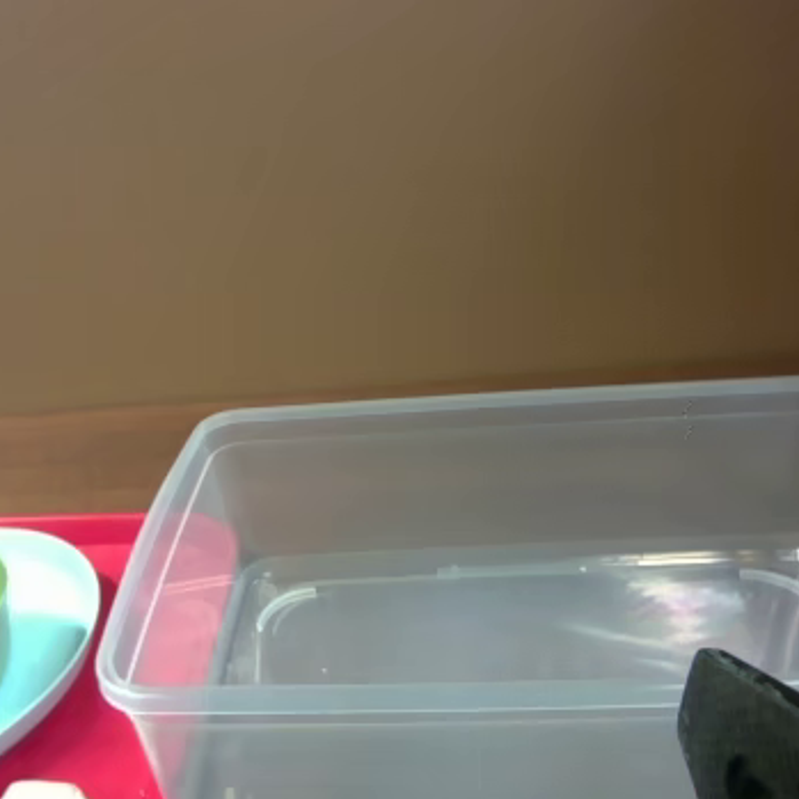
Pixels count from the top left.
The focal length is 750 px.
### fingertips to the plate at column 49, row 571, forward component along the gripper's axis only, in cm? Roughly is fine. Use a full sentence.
In the pointing direction, the distance still to close between the jaws and the plate at column 49, row 571 is 25 centimetres.

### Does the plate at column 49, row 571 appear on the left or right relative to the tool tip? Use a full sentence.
To grasp the plate at column 49, row 571, the jaws have to slide left.

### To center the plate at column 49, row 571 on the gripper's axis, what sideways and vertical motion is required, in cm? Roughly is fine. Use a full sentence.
The sideways and vertical offset from the gripper's axis to the plate at column 49, row 571 is 15 centimetres left and 17 centimetres down.

